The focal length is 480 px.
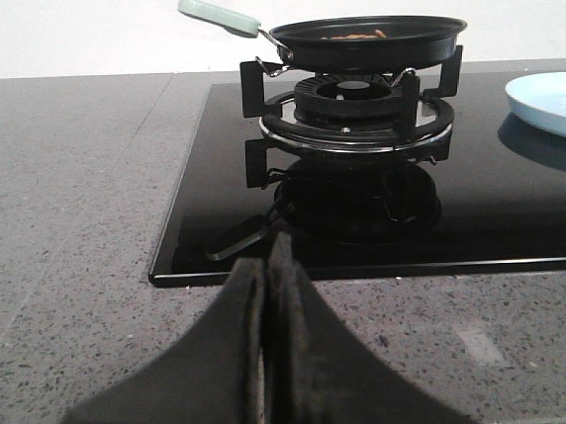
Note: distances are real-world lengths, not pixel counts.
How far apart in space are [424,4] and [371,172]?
43.3cm

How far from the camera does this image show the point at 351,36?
0.48 m

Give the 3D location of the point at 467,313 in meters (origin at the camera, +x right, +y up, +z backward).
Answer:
(0.083, -0.046, -0.226)

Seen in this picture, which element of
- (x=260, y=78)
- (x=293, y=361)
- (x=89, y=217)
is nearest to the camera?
(x=293, y=361)

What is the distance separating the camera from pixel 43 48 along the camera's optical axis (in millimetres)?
672

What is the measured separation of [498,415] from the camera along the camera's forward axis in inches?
7.05

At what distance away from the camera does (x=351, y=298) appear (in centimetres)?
23.7

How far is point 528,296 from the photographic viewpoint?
235mm

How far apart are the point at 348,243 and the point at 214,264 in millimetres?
76

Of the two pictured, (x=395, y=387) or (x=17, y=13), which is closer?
(x=395, y=387)

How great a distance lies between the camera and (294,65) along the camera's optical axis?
15.29 inches

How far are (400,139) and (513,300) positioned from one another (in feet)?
0.59

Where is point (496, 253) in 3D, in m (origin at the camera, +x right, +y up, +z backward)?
(0.113, -0.022, -0.263)

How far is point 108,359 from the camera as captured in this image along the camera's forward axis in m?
0.21

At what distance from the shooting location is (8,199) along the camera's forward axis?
13.52 inches

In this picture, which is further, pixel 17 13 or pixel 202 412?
pixel 17 13

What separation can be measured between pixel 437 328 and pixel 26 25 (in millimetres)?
682
